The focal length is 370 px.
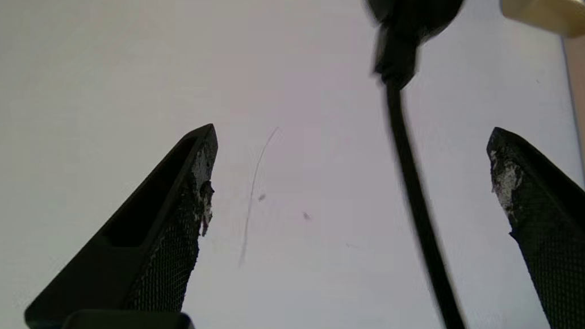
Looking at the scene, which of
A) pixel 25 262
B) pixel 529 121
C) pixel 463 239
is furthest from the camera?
pixel 529 121

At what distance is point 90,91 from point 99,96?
11 millimetres

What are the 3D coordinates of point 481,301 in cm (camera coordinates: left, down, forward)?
(-19.6, 14.2, 37.1)

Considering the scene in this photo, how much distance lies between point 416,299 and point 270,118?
9.55 inches

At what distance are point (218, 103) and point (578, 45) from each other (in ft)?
1.704

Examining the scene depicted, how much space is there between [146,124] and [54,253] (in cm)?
14.2

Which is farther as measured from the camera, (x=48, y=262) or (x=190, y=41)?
(x=190, y=41)

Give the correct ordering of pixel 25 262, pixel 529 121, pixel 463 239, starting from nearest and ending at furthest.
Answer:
pixel 25 262, pixel 463 239, pixel 529 121

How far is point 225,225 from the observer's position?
1.198 ft

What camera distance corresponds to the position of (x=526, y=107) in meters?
0.479

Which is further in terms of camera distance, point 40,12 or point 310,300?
point 40,12

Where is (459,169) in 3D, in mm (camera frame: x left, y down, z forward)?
(-199, 6, 426)

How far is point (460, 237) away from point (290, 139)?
0.216m

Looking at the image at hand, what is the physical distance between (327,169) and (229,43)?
192 millimetres

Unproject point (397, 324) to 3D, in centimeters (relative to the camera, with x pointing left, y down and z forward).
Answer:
(-10.1, 15.4, 35.2)

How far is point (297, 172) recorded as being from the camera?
39.6 cm

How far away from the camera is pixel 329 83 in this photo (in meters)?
0.444

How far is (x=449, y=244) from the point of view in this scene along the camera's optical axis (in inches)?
15.31

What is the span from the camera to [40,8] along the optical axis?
1.386 feet

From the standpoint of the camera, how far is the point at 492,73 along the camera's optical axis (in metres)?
0.490

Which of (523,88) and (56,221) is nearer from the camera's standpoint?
(56,221)

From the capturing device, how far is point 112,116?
39.0 centimetres

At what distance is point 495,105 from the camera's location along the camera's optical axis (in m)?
0.471
